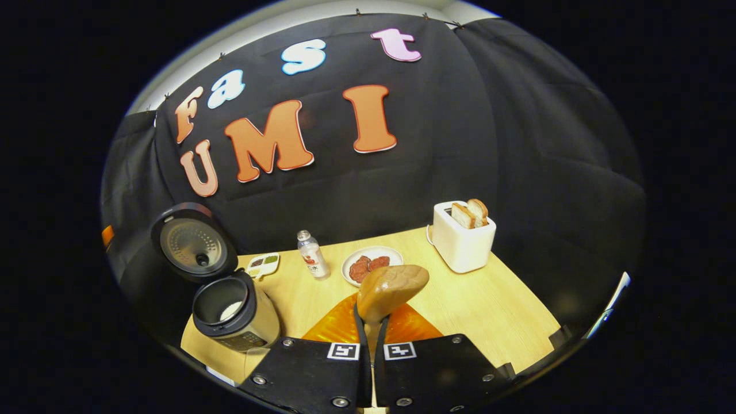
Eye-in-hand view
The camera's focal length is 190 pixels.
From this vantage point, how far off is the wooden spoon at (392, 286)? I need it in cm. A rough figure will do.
9 cm
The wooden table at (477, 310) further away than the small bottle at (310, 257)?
No
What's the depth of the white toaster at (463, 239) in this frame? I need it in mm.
395 mm
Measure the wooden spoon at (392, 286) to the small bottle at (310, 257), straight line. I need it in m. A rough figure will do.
0.47 m
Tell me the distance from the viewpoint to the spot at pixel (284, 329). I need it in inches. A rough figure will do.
14 in
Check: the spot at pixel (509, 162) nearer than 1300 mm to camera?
Yes
